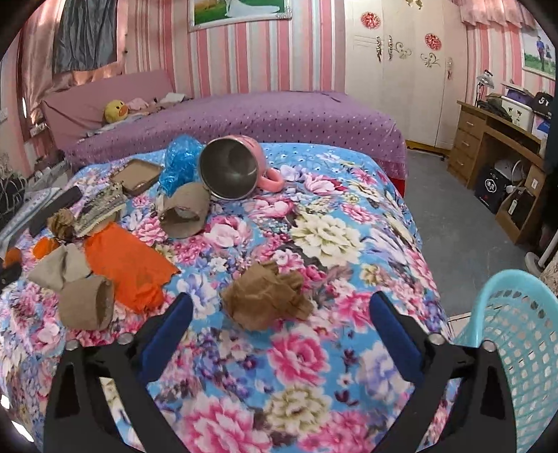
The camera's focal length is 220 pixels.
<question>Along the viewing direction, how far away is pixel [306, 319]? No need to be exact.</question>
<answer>0.14m</answer>
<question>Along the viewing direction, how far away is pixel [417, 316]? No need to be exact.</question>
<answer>0.13m</answer>
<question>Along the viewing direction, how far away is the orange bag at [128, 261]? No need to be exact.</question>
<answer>0.18m</answer>
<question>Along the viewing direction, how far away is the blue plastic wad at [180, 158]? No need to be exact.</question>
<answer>0.26m</answer>
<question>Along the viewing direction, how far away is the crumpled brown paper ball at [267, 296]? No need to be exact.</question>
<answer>0.12m</answer>
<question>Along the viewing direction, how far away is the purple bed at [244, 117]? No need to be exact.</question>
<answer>0.87m</answer>
